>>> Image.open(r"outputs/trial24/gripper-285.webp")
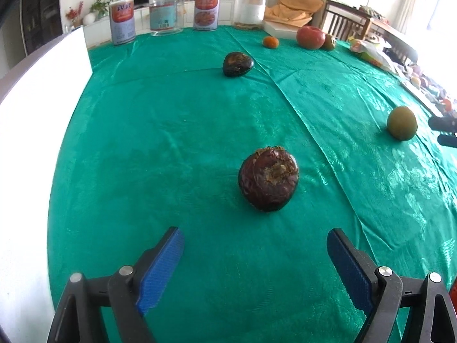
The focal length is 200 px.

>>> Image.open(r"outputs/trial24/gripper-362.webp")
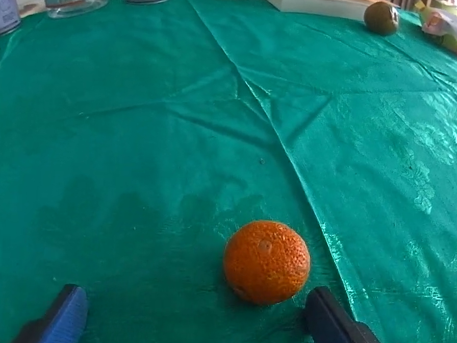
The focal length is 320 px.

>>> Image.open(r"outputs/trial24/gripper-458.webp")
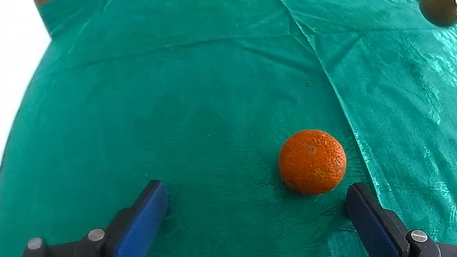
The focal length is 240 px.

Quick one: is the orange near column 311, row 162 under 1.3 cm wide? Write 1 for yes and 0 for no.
0
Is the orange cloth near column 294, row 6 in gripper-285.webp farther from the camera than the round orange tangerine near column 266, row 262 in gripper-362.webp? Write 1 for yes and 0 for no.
1
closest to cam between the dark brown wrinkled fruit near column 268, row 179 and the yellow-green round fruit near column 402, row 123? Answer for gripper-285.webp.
The dark brown wrinkled fruit.
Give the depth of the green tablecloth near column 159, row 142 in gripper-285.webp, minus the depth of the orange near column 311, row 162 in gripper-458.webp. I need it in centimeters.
5.8 cm.
